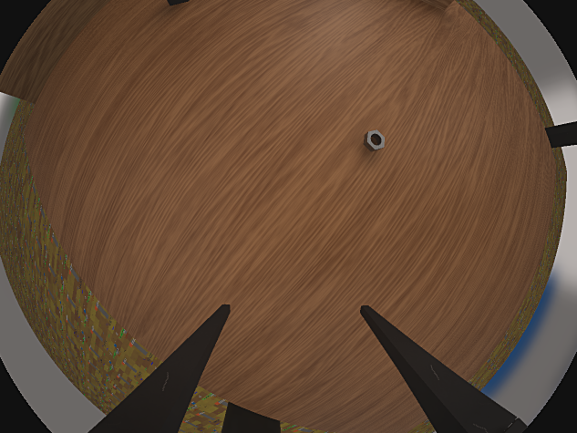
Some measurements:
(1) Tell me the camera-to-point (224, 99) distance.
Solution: 0.117 metres.
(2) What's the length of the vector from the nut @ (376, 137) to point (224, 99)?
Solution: 0.108 metres.
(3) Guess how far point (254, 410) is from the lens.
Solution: 0.140 metres.
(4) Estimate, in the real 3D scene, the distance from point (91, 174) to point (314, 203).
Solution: 0.200 metres.
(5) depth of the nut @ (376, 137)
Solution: 0.120 metres.
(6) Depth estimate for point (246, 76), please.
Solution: 0.116 metres.
